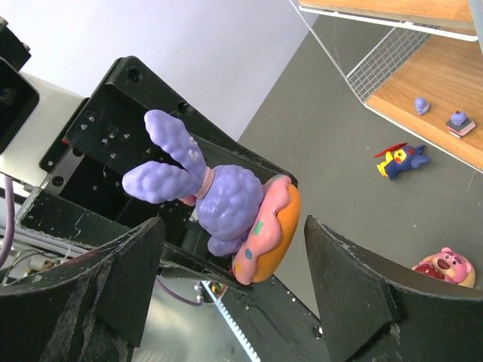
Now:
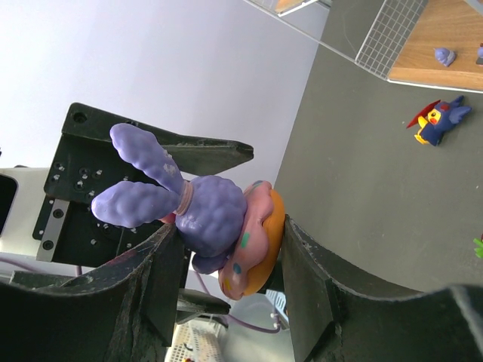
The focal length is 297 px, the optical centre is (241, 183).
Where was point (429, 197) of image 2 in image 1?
[373, 221]
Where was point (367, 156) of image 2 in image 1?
[327, 167]
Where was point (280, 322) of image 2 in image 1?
[203, 295]
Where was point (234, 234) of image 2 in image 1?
moved
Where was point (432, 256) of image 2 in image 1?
hidden
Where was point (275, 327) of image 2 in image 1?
[197, 300]
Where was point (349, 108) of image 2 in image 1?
[320, 115]
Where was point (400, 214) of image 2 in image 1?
[345, 229]
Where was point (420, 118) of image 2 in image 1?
[388, 153]
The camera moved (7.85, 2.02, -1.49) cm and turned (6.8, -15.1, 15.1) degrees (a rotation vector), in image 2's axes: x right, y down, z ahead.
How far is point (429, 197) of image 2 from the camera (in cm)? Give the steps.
Same point in image 1: (373, 221)
Lens distortion: small
Without the rotation = (373, 221) rotated by (-6.8, 15.1, -15.1) degrees = (497, 213)
Shift in x = 497 - 429 = 68 px
Pixels from centre = 497 - 241 = 256 px
Depth = (focal length * move right - pixels from centre * move ahead) / shift = (297 * 7.85 - 256 * (-1.49)) / 68 = (2331.45 - (-381.44)) / 68 = 2712.89 / 68 = 39.9 cm
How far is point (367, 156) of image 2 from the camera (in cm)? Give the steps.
Same point in image 1: (327, 167)
Lens distortion: small
Without the rotation = (327, 167) rotated by (-6.8, 15.1, -15.1) degrees = (416, 167)
Shift in x = 416 - 367 = 49 px
Pixels from centre = 416 - 241 = 175 px
Depth = (focal length * move right - pixels from centre * move ahead) / shift = (297 * 7.85 - 175 * (-1.49)) / 49 = (2331.45 - (-260.75)) / 49 = 2592.2 / 49 = 52.9 cm
